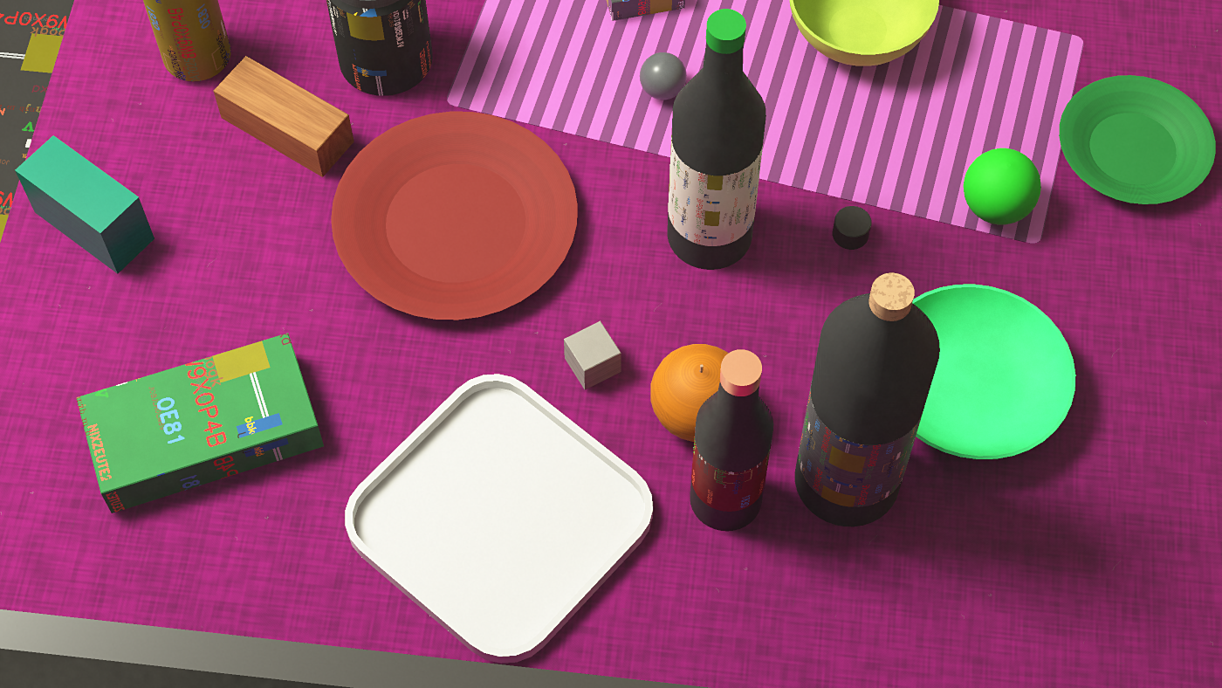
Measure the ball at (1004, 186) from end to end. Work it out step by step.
True size ≈ 6.6 cm
Edge pixels: (964, 186), (1040, 186)
Apparent size = 1040 - 964 = 76 px
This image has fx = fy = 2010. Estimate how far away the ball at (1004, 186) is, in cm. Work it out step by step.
Distance from the camera = focal length × true size / apparent size = 2010 × 6.6 / 76 = 174.6 cm
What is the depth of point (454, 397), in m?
1.69
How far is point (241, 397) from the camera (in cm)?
166.6
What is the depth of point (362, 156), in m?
1.81
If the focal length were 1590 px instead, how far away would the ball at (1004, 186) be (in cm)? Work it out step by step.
Distance from the camera = focal length × true size / apparent size = 1590 × 6.6 / 76 = 138.1 cm
